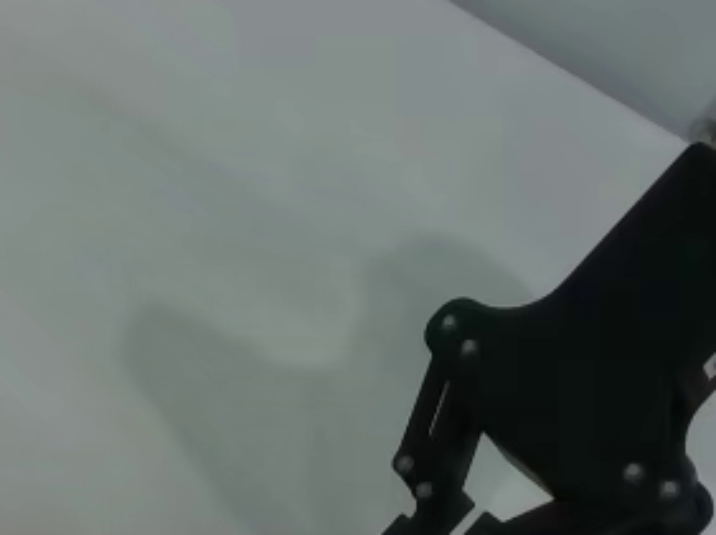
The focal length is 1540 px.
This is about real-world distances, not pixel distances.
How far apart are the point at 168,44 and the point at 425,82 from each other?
153 mm

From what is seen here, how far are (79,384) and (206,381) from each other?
0.161ft

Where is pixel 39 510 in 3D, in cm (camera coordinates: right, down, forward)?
(-9.0, 6.9, 42.8)

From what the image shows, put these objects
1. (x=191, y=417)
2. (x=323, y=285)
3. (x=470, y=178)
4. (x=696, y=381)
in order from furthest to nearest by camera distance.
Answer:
1. (x=470, y=178)
2. (x=323, y=285)
3. (x=191, y=417)
4. (x=696, y=381)

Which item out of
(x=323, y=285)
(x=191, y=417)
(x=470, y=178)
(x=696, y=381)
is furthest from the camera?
(x=470, y=178)

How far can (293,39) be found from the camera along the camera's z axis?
29.93 inches

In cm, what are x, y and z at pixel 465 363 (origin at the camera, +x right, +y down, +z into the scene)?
(2.7, 2.4, 38.5)

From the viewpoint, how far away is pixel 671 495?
0.352 metres

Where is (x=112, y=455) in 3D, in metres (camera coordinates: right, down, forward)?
(-0.074, 0.057, 0.462)

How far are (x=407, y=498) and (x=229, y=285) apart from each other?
0.354 ft

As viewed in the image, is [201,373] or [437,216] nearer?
[201,373]

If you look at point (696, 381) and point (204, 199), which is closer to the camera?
point (696, 381)

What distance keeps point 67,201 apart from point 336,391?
120 millimetres

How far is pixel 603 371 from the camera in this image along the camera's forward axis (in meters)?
0.370

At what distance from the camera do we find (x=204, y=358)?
1.712ft

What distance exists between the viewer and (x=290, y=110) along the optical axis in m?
0.699

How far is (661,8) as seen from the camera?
862 millimetres

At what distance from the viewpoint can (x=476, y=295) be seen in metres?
0.644

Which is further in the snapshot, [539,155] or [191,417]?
[539,155]

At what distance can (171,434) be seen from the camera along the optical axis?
0.482 m

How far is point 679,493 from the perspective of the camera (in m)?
0.352

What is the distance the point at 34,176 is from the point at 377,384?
0.146 metres

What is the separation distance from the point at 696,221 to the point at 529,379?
5.3cm
